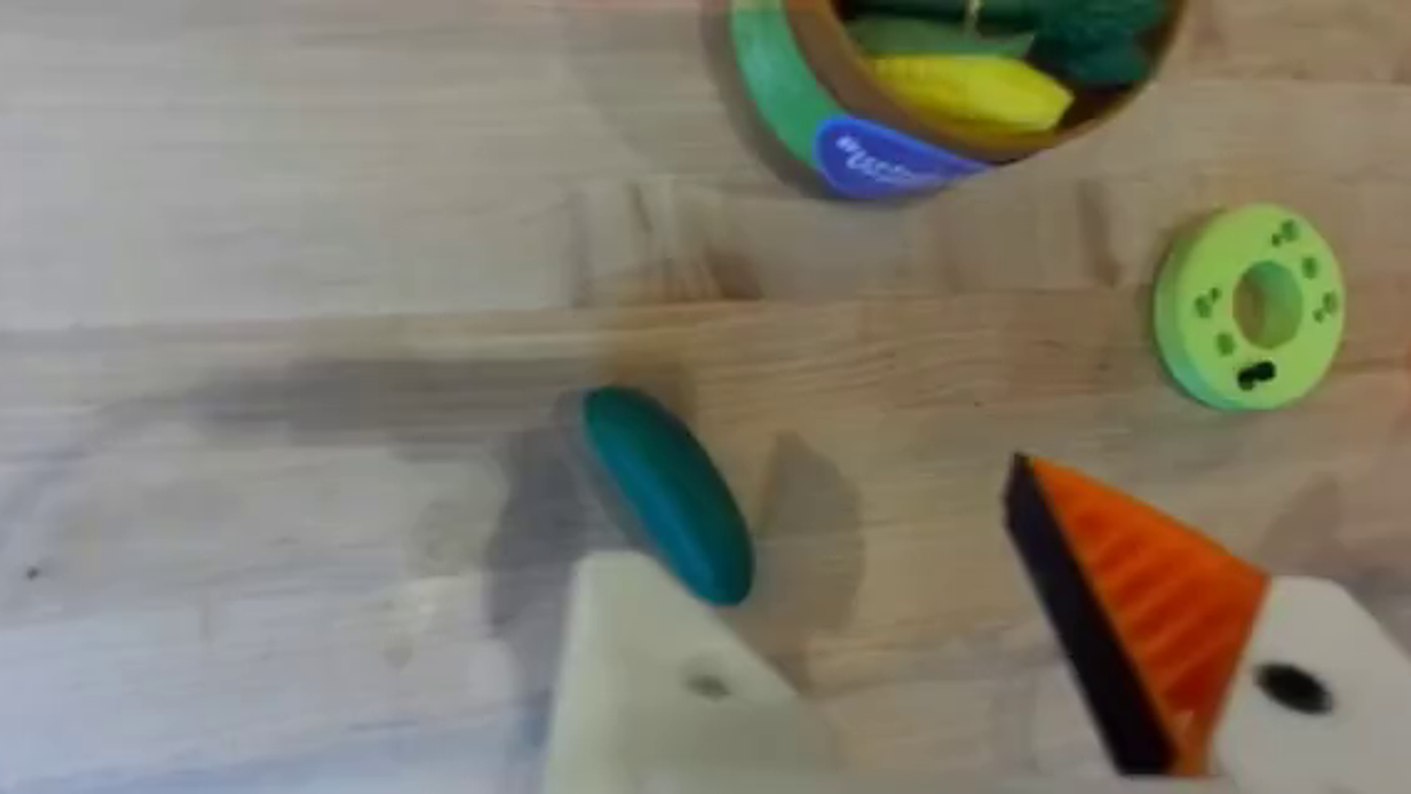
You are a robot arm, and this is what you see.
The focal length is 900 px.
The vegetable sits 30.9 centimeters from the camera.
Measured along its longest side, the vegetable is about 8.8 centimeters.
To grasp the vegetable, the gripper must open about 3.2 centimeters.
